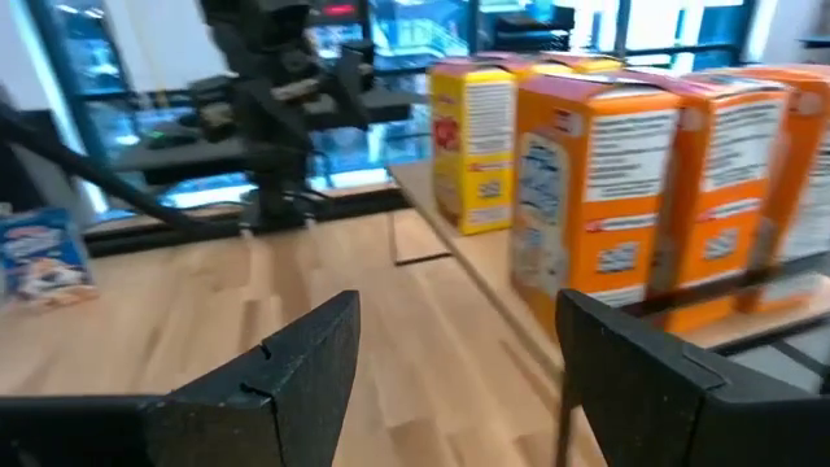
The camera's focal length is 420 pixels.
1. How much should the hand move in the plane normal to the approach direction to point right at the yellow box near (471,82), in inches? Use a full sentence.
The sideways and vertical offset from the gripper's axis to the yellow box near (471,82) is 0.9 inches right and 2.0 inches up.
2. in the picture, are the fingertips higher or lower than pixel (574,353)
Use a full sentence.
In the picture, the fingertips appear higher than pixel (574,353).
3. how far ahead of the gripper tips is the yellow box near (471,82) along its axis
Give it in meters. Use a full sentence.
The approach-axis offset between the TCP and the yellow box near (471,82) is 0.209 meters.
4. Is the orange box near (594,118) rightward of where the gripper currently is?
Yes
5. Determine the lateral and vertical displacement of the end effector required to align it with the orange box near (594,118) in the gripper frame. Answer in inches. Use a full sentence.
To center the orange box near (594,118) on the tool axis, the gripper moves 2.2 inches right and 1.6 inches up.
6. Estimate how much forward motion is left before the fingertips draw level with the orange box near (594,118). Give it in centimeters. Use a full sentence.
For the fingertips to be even with the orange box near (594,118), the arm must advance 7.3 centimeters.
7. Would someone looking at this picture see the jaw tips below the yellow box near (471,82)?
Yes.
